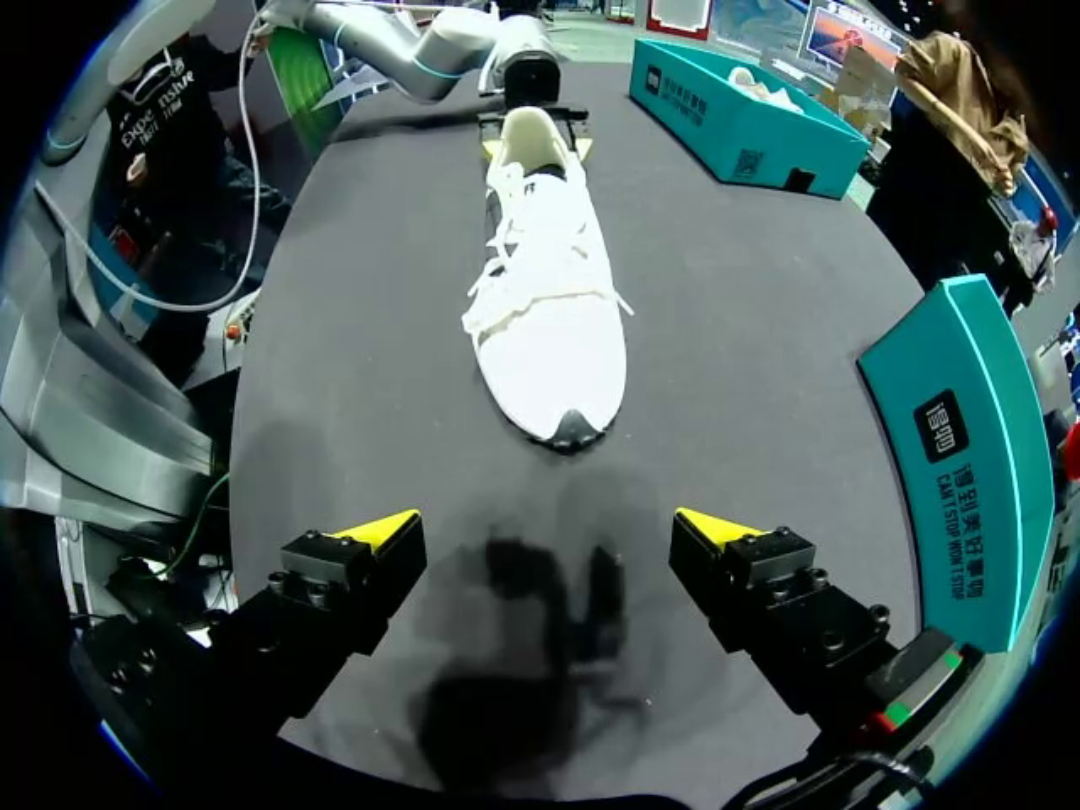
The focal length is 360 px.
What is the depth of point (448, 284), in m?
0.309
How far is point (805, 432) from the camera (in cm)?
24.4
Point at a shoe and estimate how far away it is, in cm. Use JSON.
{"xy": [544, 302], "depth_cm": 21.4}
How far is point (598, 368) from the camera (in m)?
0.208
